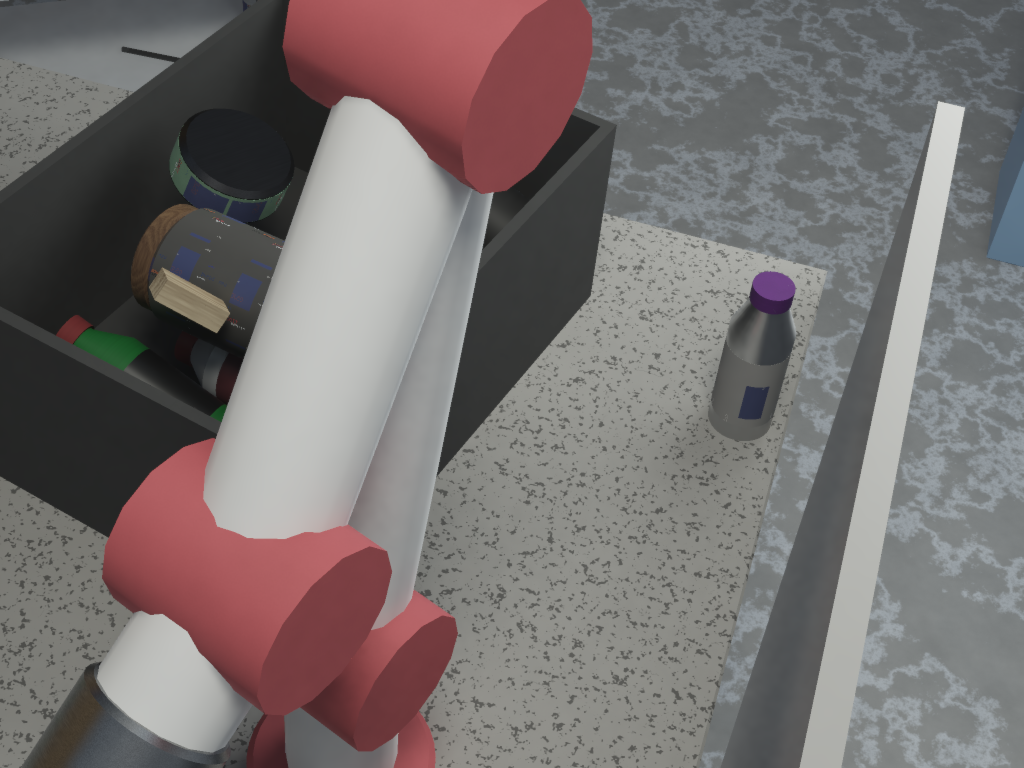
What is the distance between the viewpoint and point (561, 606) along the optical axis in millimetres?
1079

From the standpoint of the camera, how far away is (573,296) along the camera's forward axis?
1.253 meters

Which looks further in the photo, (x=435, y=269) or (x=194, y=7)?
(x=194, y=7)

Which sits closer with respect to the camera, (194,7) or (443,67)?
(443,67)

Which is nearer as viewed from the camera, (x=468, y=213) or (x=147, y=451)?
(x=468, y=213)

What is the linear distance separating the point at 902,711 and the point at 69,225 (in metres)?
1.278

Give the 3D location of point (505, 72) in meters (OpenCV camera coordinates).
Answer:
(-0.002, -0.117, 0.607)

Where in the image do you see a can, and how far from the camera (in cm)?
(231, 164), 113.9 cm

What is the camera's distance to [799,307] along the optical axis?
4.272 feet

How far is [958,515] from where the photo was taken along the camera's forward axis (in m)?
2.224

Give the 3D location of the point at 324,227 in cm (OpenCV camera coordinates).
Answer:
(-7.4, -6.2, 64.0)

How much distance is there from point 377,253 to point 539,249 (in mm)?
506

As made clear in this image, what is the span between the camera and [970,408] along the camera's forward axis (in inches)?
93.25

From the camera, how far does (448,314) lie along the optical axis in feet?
2.307

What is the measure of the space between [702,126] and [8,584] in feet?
6.377

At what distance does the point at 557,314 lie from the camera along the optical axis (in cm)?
123.7

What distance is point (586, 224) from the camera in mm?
1206

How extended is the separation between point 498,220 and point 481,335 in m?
0.121
